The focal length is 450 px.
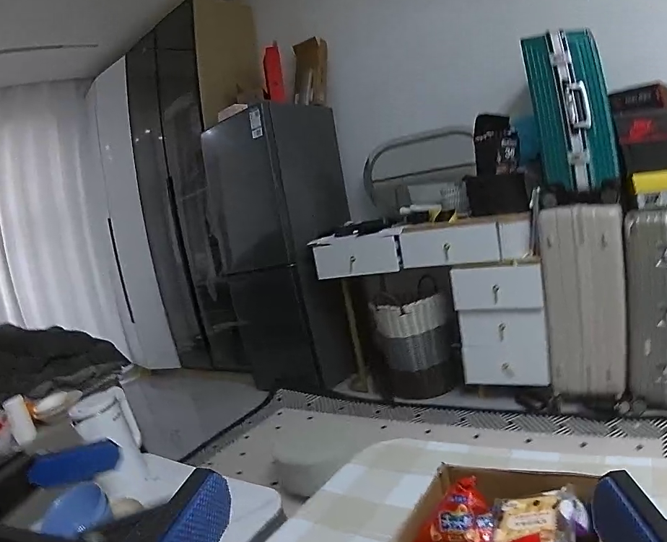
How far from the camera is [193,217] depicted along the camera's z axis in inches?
97.55

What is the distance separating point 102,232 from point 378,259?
7.659 ft

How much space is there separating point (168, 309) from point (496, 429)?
2233 millimetres

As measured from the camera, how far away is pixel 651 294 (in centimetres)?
118.5

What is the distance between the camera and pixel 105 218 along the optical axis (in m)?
2.99

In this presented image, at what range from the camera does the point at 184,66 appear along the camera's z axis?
7.570ft

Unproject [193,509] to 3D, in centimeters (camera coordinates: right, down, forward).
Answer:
(-3.3, 5.0, 8.4)

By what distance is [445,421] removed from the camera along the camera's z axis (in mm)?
1586

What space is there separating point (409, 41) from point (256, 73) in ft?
3.10

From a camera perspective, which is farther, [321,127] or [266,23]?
[266,23]

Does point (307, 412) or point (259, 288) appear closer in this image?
point (307, 412)

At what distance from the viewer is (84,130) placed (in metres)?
3.04

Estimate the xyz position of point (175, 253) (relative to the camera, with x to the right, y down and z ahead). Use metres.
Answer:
(-0.985, -0.135, 2.655)

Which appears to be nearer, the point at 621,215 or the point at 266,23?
the point at 621,215

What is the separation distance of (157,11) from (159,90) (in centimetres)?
57.6

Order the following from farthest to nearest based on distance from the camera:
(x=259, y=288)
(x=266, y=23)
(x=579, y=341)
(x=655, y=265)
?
(x=266, y=23), (x=259, y=288), (x=579, y=341), (x=655, y=265)

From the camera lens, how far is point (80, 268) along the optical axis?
3048mm

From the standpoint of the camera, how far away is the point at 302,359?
6.977 ft

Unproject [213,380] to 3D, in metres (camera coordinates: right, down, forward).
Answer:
(-0.775, 0.662, 2.682)

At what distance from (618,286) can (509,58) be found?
115.2 cm

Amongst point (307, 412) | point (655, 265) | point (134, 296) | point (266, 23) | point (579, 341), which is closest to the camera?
point (655, 265)

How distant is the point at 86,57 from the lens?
265.7 centimetres

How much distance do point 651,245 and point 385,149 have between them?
133.3 cm
